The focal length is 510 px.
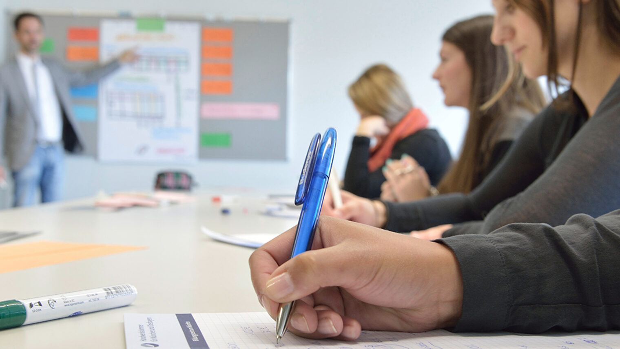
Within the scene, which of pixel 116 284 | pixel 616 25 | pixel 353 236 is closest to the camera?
pixel 353 236

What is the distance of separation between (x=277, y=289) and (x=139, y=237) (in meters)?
0.60

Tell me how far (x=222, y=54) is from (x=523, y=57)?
3087 mm

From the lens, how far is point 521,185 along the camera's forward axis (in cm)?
105

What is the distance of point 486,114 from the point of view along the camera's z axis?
137 centimetres

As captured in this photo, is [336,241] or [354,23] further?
[354,23]

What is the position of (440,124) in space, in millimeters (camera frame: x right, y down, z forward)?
(941, -359, 3689)

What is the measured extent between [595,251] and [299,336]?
24 centimetres

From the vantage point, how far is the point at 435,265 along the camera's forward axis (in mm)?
368

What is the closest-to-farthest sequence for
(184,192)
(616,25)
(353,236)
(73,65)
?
(353,236), (616,25), (184,192), (73,65)

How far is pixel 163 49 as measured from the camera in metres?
3.69

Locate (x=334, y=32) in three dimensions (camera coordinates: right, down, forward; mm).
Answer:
(178, -1027, 3686)

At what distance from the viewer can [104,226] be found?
1.01 metres

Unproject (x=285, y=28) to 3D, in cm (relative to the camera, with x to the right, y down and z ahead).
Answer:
(-18, -105, 368)

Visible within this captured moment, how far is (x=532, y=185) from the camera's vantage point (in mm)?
651

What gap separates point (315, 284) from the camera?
0.33 meters

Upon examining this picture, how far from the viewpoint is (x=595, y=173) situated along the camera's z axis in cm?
55

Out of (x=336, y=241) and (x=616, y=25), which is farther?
(x=616, y=25)

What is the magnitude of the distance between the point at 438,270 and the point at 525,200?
33 centimetres

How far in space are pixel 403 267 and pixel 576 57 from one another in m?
0.55

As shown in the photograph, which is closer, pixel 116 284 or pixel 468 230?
pixel 116 284

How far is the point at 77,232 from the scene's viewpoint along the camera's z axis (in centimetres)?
92

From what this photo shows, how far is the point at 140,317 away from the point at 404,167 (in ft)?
4.27
